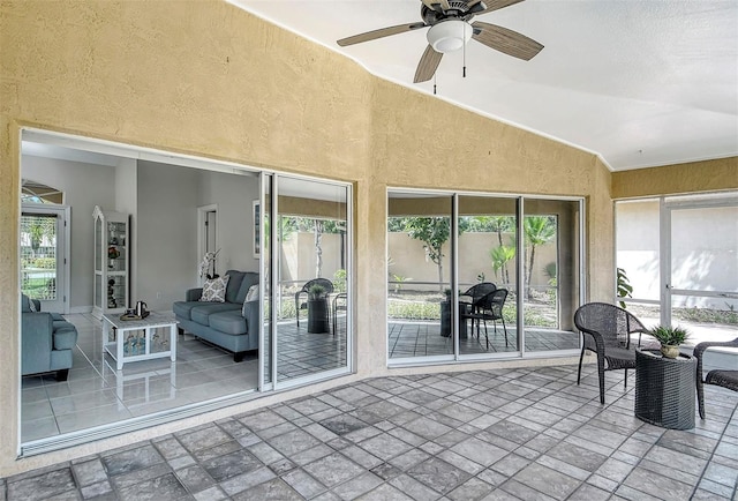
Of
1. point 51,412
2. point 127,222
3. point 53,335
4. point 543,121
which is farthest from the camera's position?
point 127,222

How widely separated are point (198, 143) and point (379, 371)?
304cm

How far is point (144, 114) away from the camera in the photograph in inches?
117

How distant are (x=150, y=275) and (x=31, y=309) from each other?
320cm

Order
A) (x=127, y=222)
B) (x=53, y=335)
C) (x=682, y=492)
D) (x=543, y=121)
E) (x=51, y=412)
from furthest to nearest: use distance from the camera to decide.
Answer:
1. (x=127, y=222)
2. (x=543, y=121)
3. (x=53, y=335)
4. (x=51, y=412)
5. (x=682, y=492)

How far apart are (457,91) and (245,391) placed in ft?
12.7

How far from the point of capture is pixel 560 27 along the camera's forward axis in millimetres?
3053

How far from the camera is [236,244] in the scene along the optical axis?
24.6 ft

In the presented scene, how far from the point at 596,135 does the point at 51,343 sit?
21.6 feet

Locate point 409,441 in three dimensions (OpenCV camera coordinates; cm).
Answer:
(31, 145, 305)

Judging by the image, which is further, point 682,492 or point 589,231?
point 589,231

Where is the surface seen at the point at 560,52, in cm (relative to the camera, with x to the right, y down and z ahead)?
(163, -168, 341)

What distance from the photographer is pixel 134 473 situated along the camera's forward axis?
101 inches

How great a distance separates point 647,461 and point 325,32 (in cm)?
436

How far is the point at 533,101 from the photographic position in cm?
444

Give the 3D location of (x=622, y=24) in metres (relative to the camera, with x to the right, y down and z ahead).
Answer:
(1.86, -1.65, 2.94)

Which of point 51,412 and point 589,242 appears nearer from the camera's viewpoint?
point 51,412

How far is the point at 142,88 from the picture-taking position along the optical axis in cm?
296

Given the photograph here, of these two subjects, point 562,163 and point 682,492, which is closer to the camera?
point 682,492

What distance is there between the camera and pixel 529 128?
16.9 feet

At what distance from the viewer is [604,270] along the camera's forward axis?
5.57 metres

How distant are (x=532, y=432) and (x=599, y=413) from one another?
0.87 meters

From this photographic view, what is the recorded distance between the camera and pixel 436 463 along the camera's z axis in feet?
8.98
